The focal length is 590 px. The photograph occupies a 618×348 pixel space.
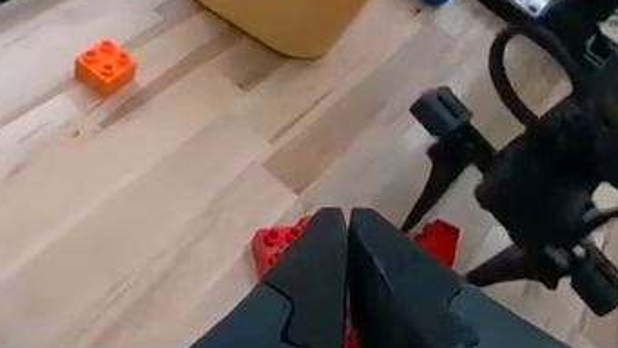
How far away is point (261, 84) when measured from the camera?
493mm

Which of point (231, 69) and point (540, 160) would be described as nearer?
point (540, 160)

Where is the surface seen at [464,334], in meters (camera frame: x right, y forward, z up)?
(0.016, 0.063, -0.017)

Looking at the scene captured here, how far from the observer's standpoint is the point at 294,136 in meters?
0.473

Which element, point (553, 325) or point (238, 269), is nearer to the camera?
point (238, 269)

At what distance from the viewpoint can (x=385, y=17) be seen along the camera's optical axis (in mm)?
599

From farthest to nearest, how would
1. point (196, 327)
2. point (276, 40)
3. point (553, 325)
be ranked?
point (276, 40) > point (553, 325) > point (196, 327)

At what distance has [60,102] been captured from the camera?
417mm

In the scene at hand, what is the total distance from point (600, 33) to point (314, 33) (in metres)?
0.371

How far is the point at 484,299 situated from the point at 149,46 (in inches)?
17.55

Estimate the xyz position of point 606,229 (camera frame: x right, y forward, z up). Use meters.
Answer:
(0.267, 0.535, -0.049)

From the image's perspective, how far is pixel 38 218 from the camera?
0.368 m

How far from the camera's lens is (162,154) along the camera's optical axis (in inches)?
16.64

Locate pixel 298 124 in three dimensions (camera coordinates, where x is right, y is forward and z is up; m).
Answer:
(-0.009, 0.482, 0.042)

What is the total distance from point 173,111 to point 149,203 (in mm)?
83

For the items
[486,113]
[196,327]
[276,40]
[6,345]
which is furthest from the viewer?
[486,113]

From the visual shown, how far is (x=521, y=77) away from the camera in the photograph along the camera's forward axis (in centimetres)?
62.0

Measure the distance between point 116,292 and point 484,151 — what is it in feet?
0.836

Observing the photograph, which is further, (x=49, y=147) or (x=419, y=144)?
(x=419, y=144)

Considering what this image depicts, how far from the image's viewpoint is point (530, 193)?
0.335 meters

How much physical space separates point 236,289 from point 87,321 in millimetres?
93

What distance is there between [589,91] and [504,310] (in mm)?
322

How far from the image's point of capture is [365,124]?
0.507 metres
